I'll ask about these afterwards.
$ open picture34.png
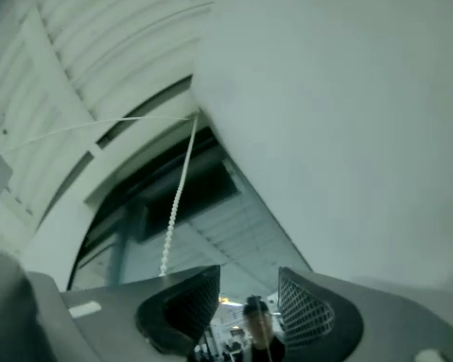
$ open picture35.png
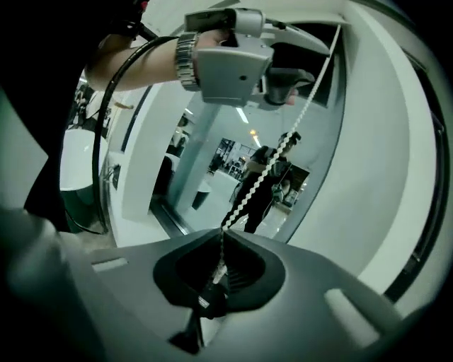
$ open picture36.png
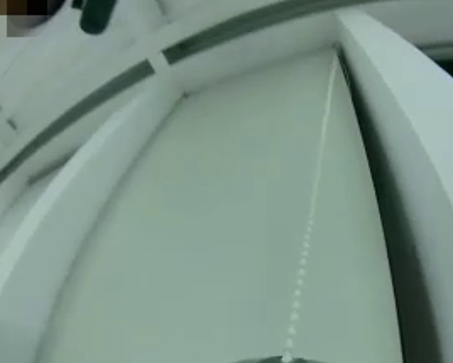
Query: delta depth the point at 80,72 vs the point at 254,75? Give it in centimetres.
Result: 52.3
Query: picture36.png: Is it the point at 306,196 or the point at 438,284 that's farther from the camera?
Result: point at 306,196
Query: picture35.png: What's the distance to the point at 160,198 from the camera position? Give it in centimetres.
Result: 83.8
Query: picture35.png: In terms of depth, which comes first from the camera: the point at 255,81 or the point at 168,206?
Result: point at 255,81
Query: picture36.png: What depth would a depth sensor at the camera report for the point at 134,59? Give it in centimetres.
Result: 134.5
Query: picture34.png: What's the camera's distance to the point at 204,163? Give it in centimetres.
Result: 108.4
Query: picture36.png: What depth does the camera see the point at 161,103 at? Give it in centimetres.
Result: 114.1
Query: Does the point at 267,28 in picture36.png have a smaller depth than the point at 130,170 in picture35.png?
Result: no
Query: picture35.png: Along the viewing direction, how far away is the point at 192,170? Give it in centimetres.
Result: 81.3
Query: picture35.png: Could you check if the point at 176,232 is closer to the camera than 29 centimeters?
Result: no
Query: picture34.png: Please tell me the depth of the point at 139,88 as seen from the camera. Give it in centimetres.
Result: 87.7
